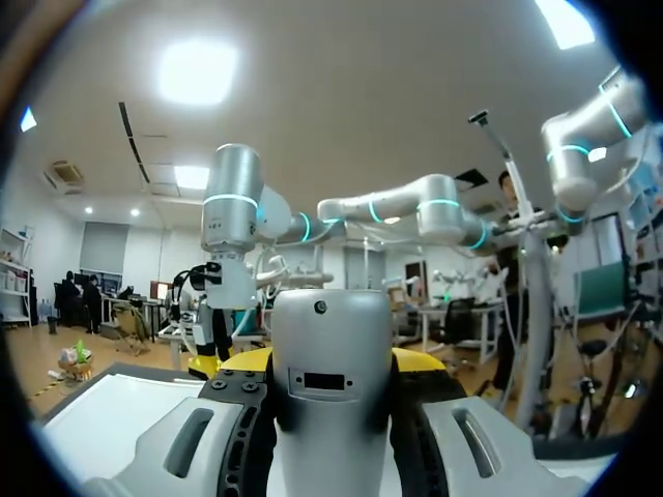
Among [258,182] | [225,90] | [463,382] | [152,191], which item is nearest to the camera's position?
[258,182]

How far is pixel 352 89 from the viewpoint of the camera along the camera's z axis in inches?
58.28

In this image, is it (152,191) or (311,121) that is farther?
(152,191)

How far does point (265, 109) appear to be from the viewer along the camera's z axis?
165.0 centimetres

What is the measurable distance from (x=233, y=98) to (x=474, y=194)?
3.764m

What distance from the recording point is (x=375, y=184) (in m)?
3.134

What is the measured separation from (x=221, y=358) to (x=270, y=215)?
0.291 meters

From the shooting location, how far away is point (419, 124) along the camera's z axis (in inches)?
72.80

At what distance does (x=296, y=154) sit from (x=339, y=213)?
2052mm

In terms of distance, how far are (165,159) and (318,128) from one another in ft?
6.778

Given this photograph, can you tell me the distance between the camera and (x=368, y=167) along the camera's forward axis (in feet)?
8.871

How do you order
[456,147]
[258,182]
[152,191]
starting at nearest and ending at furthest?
[258,182]
[456,147]
[152,191]

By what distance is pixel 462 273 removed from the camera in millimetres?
3396

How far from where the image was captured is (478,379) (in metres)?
1.682

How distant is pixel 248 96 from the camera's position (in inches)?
57.40

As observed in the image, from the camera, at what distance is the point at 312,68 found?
1.247m

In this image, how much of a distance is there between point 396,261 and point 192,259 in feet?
15.755

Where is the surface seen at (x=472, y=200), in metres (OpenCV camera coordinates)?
(2.506, -1.033, 3.404)

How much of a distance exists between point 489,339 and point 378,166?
9.110ft

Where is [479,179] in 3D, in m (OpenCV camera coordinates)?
(2.159, -1.166, 2.685)

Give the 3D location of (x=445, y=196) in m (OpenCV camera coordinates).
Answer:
(0.292, -0.161, 0.522)

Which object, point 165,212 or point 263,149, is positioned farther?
point 165,212

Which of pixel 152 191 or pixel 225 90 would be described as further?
pixel 152 191
